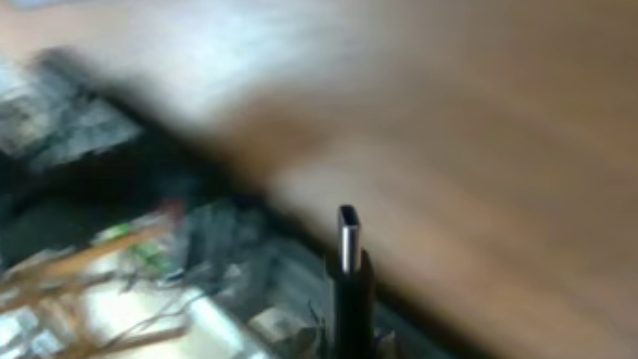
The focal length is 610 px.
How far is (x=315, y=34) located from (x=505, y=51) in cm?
13.2

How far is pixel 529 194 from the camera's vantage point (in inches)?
12.59

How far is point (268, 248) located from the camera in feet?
1.460

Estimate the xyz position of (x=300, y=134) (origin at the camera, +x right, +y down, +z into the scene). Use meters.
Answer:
(-0.012, -0.031, 0.420)

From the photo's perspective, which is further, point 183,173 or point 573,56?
point 183,173

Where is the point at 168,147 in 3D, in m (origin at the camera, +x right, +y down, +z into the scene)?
(-0.120, -0.026, 0.496)

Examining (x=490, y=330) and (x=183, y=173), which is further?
(x=183, y=173)

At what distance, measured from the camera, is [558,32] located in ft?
0.935

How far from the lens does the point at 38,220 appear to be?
0.406m

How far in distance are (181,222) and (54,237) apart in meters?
0.098

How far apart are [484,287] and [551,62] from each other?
0.139 metres

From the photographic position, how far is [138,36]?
1.695 ft

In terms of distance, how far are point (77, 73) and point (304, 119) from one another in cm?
28.3

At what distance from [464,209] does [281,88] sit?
0.506ft

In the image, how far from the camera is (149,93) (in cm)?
52.6

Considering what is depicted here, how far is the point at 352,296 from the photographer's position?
9.1 centimetres

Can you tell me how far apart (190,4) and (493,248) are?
0.944ft

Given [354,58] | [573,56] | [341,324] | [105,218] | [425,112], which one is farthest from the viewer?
[105,218]

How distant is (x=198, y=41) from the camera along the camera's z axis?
46.7 cm

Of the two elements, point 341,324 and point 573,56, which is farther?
point 573,56

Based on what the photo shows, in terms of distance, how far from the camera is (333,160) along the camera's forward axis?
0.407 meters

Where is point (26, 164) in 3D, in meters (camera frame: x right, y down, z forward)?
(-0.189, -0.010, 0.405)

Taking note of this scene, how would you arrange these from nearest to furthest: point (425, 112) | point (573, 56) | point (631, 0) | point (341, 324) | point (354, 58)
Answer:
1. point (341, 324)
2. point (631, 0)
3. point (573, 56)
4. point (425, 112)
5. point (354, 58)
